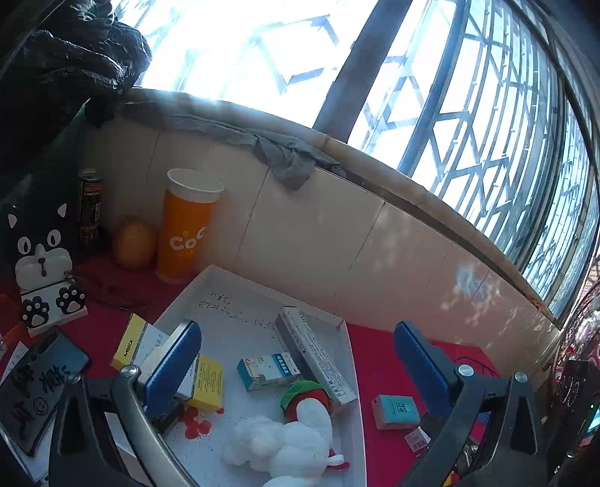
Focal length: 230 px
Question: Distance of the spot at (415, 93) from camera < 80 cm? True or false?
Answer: true

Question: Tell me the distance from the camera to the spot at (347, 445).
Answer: 20 cm

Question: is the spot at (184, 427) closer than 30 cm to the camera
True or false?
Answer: true

